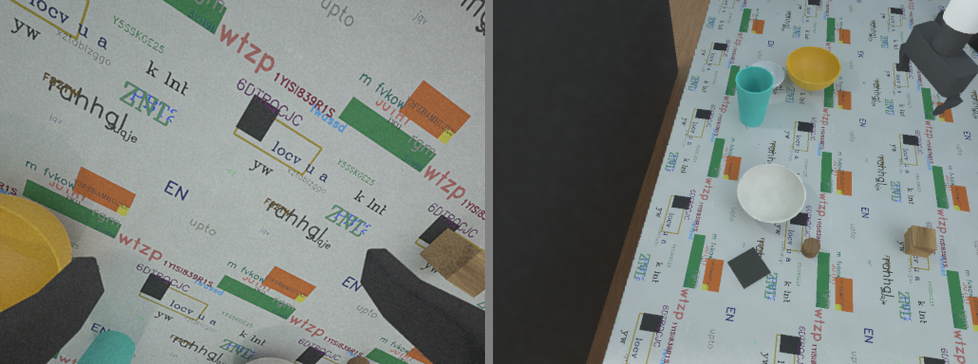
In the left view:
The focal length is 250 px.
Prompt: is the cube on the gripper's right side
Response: Yep.

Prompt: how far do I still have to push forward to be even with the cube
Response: 100 millimeters.

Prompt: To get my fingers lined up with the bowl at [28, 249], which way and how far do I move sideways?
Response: 215 millimeters left.

